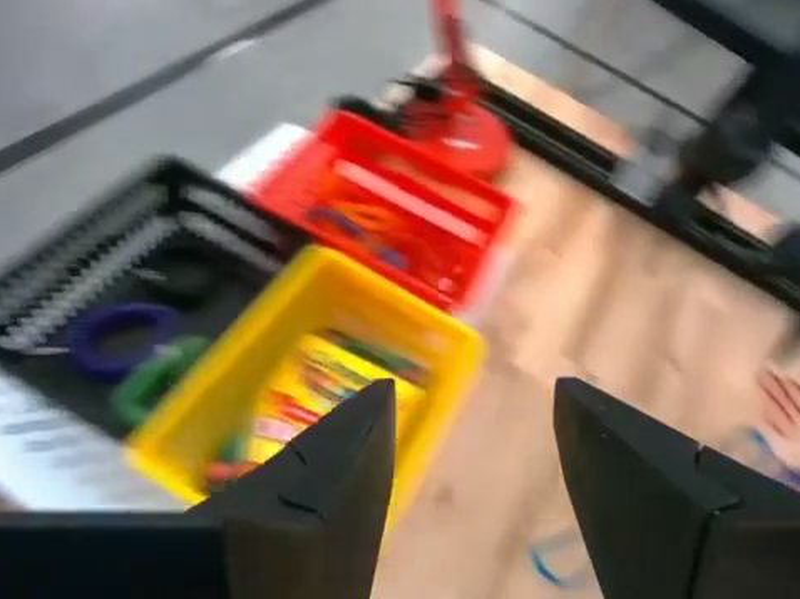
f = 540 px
the yellow basket seen at (330, 295) L/R = Left
claw tip to the black basket seen at (174, 206) distance = 30.1 centimeters
gap fingertips the red basket seen at (404, 213) = 32.0 centimeters
tool tip to the yellow basket seen at (330, 295) along axis = 21.9 centimeters
